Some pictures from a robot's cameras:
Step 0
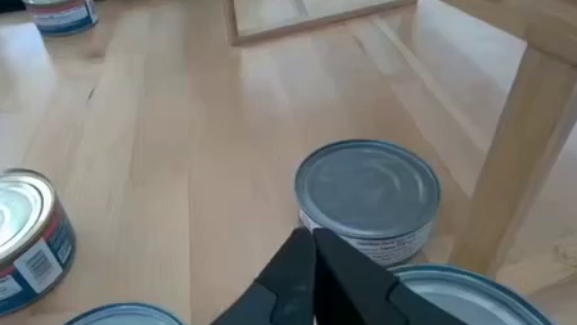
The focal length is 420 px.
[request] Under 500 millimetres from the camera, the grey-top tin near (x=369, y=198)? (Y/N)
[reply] Y.
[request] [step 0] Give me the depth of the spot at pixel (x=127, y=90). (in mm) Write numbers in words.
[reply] Four hundred twenty-four millimetres.
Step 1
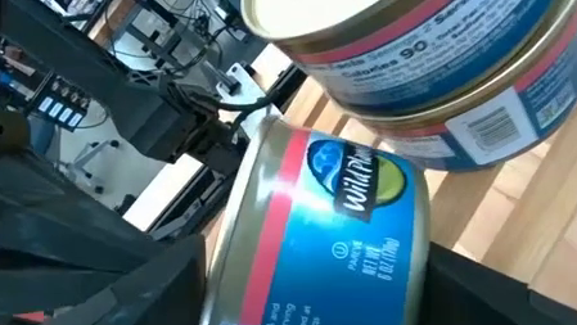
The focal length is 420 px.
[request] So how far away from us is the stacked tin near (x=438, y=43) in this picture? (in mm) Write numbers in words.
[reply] One hundred six millimetres.
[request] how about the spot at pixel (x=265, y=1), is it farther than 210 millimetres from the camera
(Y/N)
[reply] N.
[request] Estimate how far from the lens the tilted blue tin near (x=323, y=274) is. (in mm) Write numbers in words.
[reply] Eighty-nine millimetres.
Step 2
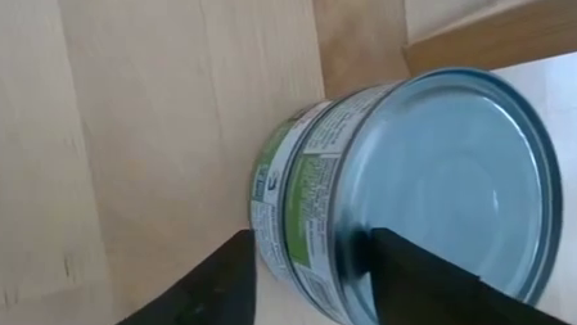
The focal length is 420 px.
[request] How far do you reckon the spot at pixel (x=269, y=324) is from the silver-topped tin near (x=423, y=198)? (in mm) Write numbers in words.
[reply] Ninety-two millimetres.
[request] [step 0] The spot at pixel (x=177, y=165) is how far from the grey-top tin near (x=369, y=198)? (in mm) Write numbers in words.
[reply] One hundred fifty-nine millimetres.
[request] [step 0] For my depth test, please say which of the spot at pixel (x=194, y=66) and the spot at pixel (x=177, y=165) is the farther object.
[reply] The spot at pixel (x=194, y=66).
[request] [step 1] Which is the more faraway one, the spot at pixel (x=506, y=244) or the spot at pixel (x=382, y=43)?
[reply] The spot at pixel (x=506, y=244).
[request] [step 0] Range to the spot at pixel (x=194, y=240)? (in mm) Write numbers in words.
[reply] Two hundred seventy-four millimetres.
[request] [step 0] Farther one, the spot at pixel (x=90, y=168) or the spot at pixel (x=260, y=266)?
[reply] The spot at pixel (x=90, y=168).
